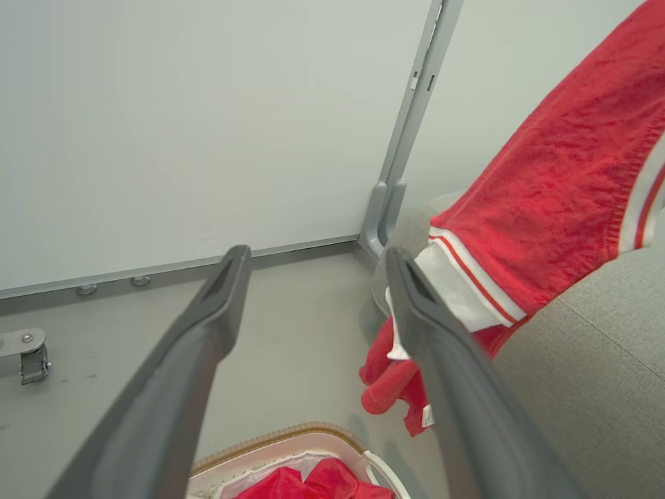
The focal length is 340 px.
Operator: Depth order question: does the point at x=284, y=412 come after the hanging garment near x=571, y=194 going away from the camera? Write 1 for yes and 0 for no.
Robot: 1
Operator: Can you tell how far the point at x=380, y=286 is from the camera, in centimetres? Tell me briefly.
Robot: Seen from the camera, the point at x=380, y=286 lies at a depth of 64.6 centimetres.
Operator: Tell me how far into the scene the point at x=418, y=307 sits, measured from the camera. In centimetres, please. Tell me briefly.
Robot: The distance between the lens and the point at x=418, y=307 is 8.0 centimetres.
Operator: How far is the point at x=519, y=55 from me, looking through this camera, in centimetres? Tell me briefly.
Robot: The point at x=519, y=55 has a depth from the camera of 83.7 centimetres.
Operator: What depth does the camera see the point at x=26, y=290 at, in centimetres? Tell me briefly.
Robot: The point at x=26, y=290 has a depth from the camera of 54.4 centimetres.
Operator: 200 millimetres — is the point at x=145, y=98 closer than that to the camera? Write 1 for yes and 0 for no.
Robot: 0
